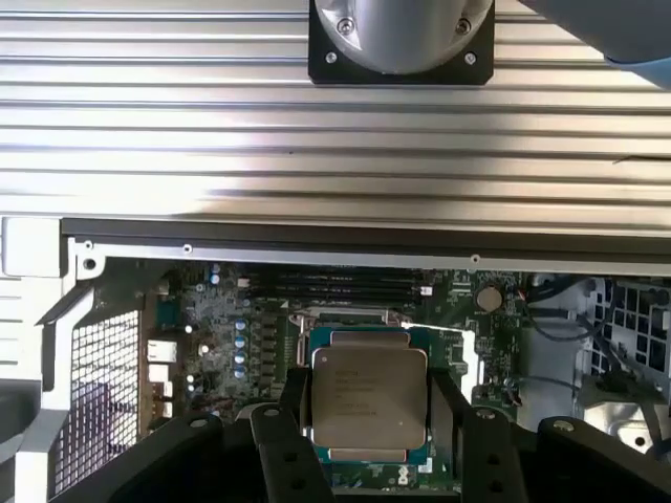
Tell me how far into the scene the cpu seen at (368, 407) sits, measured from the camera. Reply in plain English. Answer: In this image, the depth of the cpu seen at (368, 407) is roughly 0.16 metres.
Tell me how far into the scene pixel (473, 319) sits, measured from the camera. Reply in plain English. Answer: In this image, the depth of pixel (473, 319) is roughly 0.35 metres.
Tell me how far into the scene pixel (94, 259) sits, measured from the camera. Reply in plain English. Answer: In this image, the depth of pixel (94, 259) is roughly 0.20 metres.
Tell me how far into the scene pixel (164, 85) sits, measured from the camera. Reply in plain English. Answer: In this image, the depth of pixel (164, 85) is roughly 0.20 metres.
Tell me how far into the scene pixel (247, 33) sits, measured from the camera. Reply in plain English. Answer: In this image, the depth of pixel (247, 33) is roughly 0.19 metres.
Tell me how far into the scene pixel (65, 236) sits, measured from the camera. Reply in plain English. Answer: In this image, the depth of pixel (65, 236) is roughly 0.20 metres.
